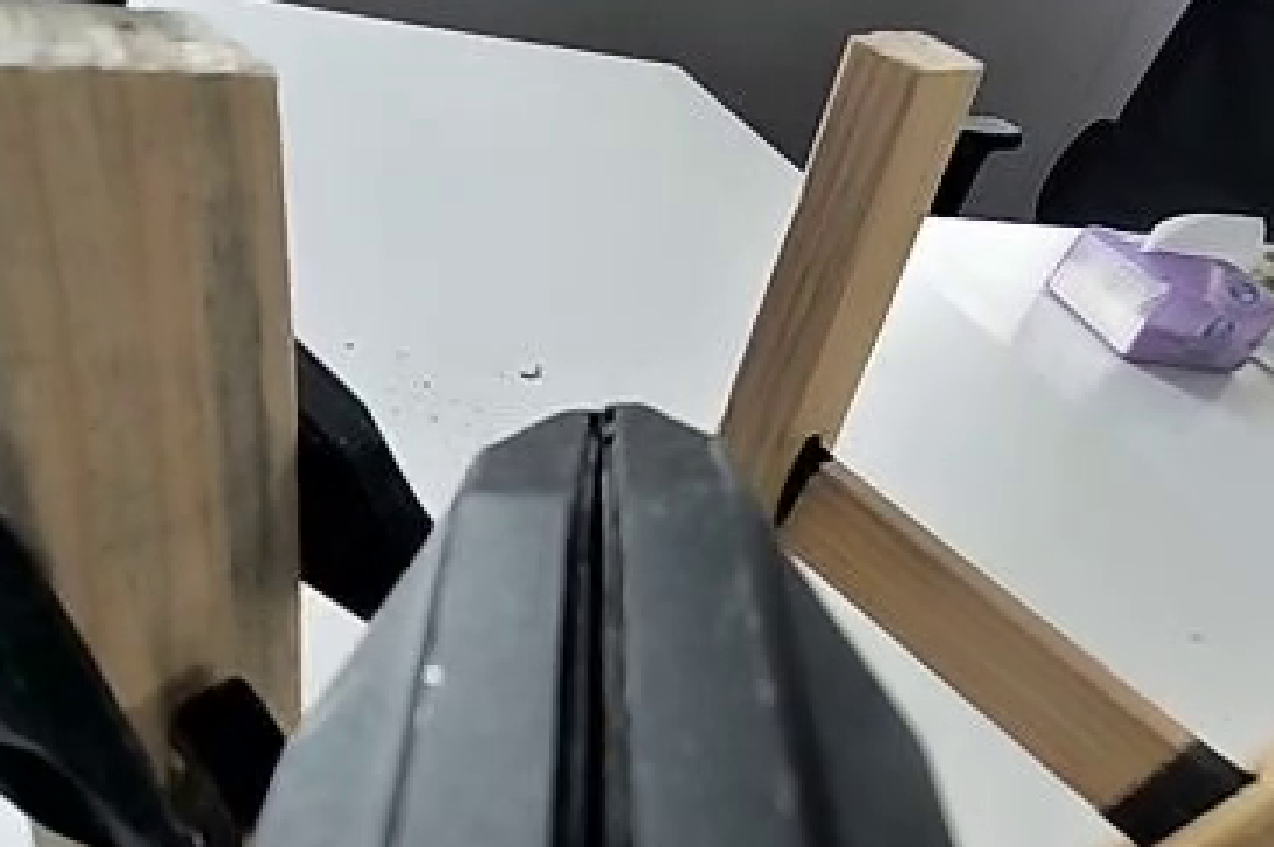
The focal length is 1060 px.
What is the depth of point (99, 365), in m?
0.12
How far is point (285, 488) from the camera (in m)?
0.14
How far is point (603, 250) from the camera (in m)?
0.63
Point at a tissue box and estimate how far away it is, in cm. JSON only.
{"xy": [1163, 306], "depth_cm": 72.8}
